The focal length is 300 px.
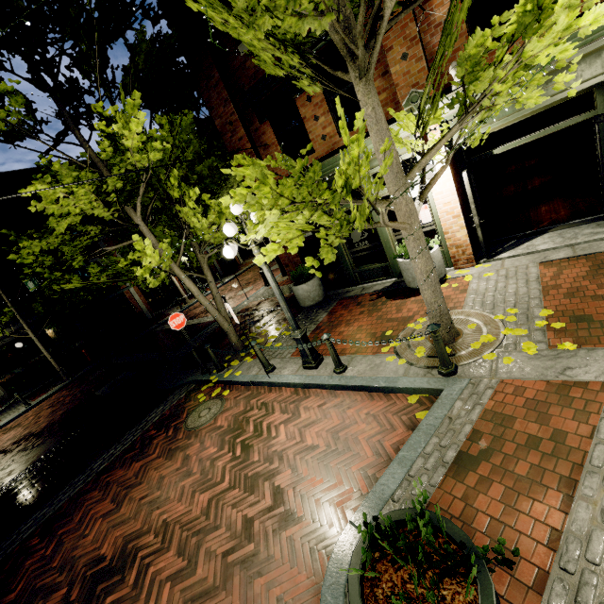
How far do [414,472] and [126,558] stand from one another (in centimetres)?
423

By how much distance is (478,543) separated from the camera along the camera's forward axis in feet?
8.80

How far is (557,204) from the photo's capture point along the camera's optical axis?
8836 millimetres

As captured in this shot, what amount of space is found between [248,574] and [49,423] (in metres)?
11.9

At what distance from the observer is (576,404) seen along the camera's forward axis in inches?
135

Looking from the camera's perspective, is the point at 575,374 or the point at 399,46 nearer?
the point at 575,374

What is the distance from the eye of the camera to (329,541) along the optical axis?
3.35m

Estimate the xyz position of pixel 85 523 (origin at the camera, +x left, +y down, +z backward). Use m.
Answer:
(3.84, 3.92, -5.36)

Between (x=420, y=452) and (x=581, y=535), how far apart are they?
4.87ft

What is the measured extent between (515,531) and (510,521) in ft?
0.28

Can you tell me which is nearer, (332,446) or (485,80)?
(485,80)

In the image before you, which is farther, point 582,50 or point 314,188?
point 582,50

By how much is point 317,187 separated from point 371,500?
376 cm

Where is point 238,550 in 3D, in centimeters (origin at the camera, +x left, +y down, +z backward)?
(78, 305, -370)

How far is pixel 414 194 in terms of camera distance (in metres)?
7.70

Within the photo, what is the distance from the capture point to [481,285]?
6.61m

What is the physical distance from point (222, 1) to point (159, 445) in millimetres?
10997

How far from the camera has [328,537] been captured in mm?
3389

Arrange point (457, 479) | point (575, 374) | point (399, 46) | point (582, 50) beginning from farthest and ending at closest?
point (399, 46)
point (582, 50)
point (575, 374)
point (457, 479)

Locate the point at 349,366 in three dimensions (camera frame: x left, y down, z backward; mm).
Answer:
(-942, 1278, -5969)

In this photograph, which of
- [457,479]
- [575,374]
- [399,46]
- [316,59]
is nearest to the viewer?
[457,479]

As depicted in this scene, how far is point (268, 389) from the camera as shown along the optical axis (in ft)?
22.3

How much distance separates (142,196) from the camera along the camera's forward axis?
7.57 m
